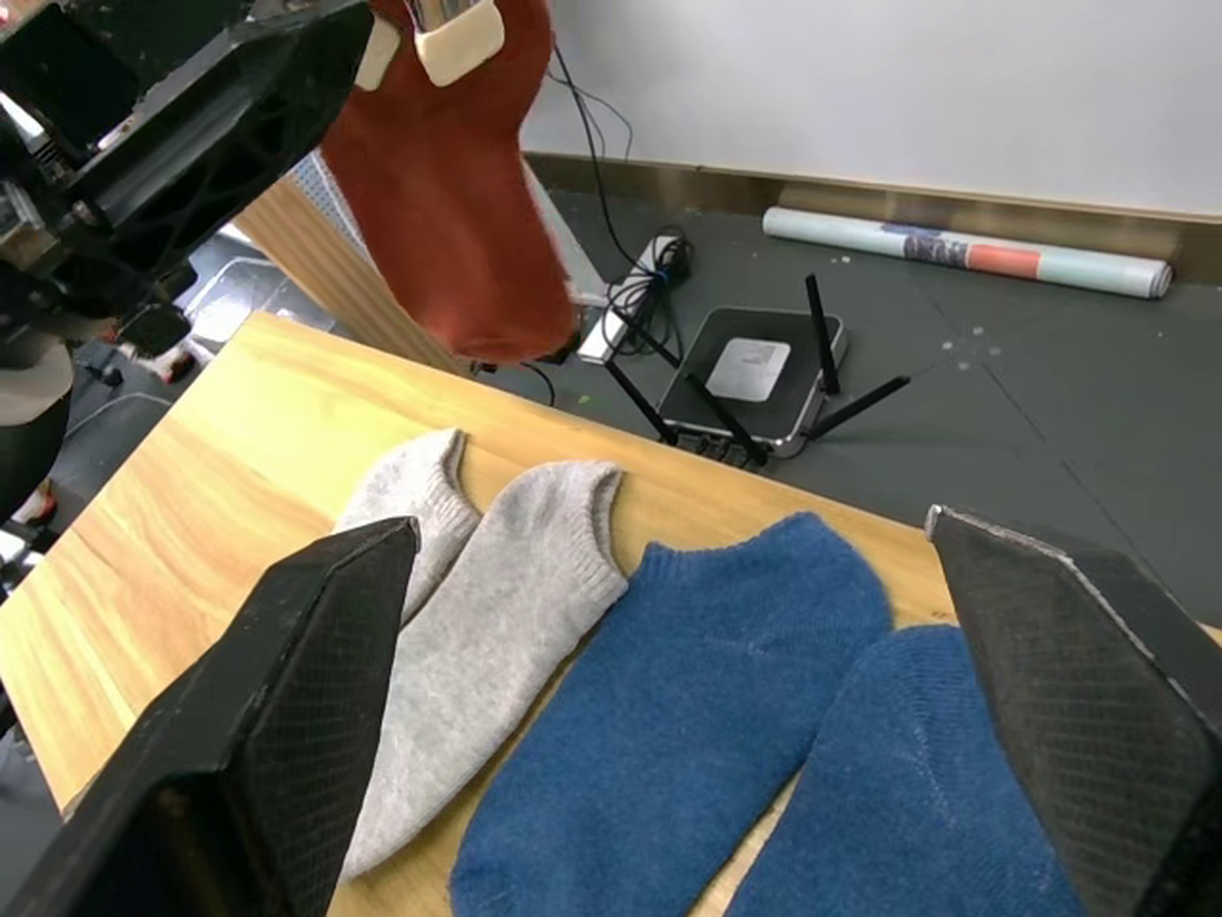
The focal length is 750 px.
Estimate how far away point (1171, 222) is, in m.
0.904
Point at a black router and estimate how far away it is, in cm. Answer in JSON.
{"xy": [755, 373], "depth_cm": 110.8}
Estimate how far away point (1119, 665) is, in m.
0.065
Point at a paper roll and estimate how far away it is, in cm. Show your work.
Position in the image: (963, 251)
Edges: (763, 225), (1172, 282)
Apparent size = √((1172 − 763)² + (282 − 225)²) = 413 px
Physical size ≈ 60.8 cm
Distance from the camera = focal length × physical size ÷ apparent size = 750 × 60.8 ÷ 413 = 110.4 cm
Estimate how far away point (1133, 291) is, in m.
0.966
